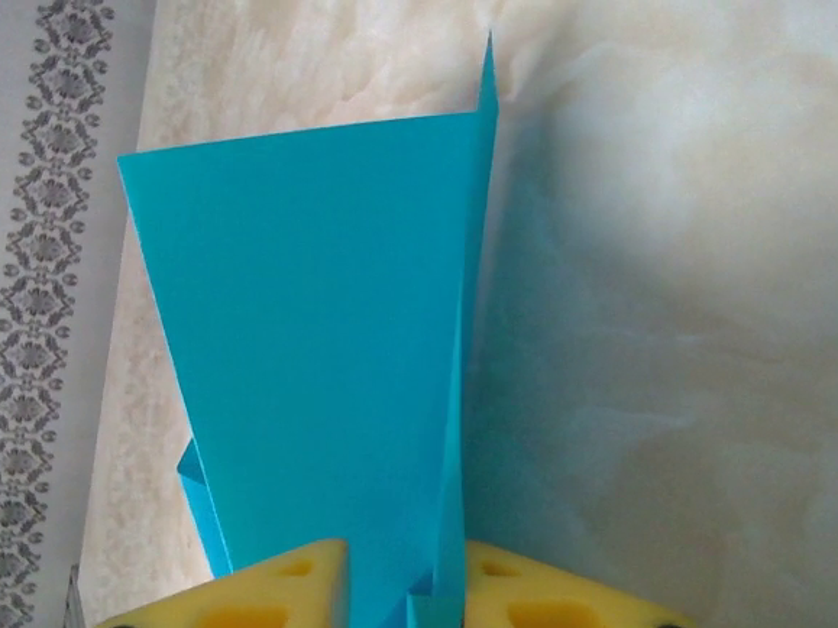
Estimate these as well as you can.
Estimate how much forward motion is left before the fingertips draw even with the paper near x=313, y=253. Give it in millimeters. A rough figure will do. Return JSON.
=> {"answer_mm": 37}
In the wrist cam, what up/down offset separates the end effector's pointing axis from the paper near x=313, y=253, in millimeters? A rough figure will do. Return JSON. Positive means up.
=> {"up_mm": 42}
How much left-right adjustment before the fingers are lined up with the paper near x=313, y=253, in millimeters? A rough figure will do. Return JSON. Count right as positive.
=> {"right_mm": -16}
